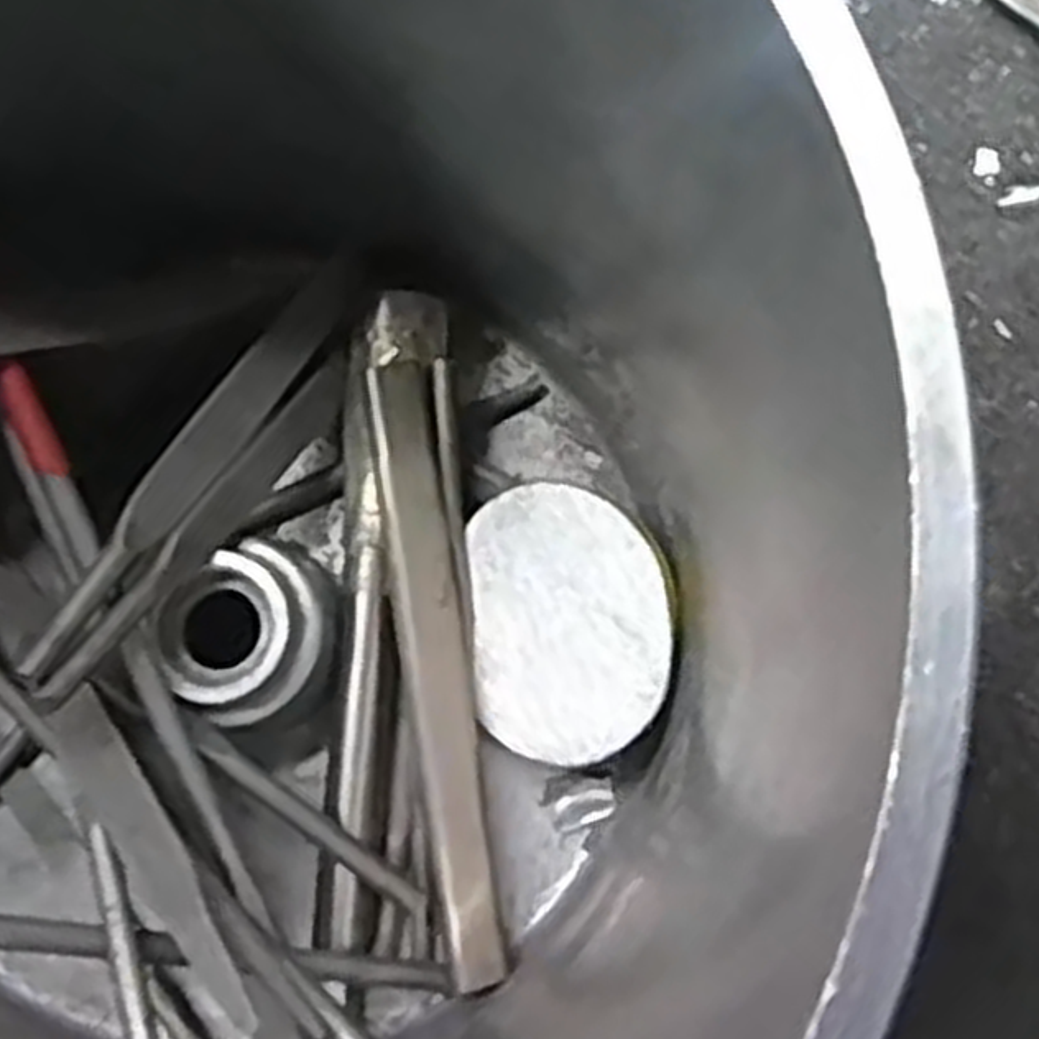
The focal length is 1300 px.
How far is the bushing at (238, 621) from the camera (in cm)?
23.0
